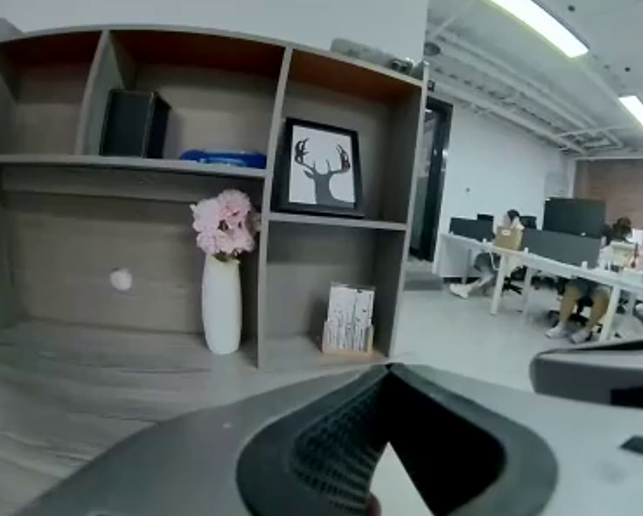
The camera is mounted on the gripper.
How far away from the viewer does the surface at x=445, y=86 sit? 2.71 m
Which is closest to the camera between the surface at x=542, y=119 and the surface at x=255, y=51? the surface at x=255, y=51
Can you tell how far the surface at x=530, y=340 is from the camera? 1.80 m
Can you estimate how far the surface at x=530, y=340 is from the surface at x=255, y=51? 2.63 m
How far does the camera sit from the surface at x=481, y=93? 2.78 m
